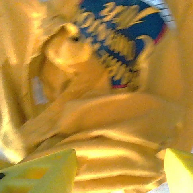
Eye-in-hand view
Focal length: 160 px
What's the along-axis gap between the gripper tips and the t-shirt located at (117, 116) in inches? 3.1
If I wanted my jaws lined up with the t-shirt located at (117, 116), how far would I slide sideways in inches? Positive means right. -0.1
